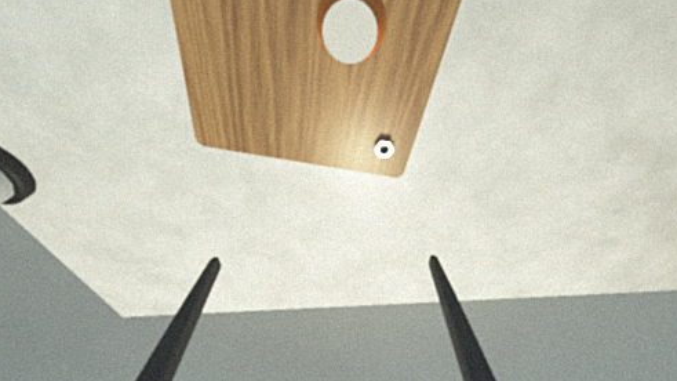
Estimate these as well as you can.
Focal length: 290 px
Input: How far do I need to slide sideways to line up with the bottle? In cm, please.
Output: Right: 1.2 cm.
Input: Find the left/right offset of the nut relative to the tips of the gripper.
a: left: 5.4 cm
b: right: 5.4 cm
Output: b
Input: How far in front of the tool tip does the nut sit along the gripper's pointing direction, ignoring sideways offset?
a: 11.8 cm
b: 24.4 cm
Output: b
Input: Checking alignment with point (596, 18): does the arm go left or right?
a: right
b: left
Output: a
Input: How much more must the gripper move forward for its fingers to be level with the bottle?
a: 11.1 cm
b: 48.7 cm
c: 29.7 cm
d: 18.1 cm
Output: a
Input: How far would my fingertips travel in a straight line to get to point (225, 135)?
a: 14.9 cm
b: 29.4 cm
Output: b
